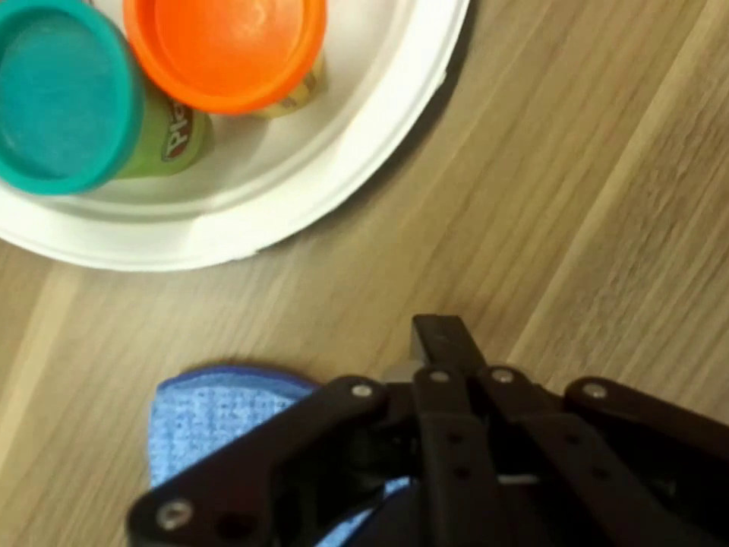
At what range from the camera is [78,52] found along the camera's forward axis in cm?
14.1

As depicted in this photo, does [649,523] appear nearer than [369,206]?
Yes

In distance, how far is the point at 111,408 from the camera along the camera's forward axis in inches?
8.20

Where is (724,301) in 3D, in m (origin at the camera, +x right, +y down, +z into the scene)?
(0.120, 0.009, 0.192)

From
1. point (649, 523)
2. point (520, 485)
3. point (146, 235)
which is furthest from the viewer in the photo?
point (146, 235)

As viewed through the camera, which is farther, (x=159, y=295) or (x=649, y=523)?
(x=159, y=295)

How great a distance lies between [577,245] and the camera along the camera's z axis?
0.631 ft

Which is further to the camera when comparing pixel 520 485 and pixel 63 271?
pixel 63 271

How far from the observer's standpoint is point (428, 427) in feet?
0.332

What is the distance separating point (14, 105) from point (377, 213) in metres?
0.112

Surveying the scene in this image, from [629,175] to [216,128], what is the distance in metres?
0.140

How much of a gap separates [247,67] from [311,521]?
0.106 metres

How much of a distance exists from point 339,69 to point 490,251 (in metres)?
0.080

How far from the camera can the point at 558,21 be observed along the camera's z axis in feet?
0.603

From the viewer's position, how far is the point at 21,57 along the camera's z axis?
0.142m

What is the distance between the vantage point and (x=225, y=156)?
19.2 cm

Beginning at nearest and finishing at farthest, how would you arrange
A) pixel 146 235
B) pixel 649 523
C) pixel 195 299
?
pixel 649 523, pixel 146 235, pixel 195 299

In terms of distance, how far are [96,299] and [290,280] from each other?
0.074 meters

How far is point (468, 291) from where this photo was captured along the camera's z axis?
0.643 ft

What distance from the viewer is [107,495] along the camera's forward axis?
0.213 m

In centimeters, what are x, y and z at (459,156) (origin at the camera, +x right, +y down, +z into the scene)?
(3.2, -3.9, 19.1)

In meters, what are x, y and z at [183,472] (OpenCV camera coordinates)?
(-0.031, 0.034, 0.094)

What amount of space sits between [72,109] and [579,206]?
15.7 cm
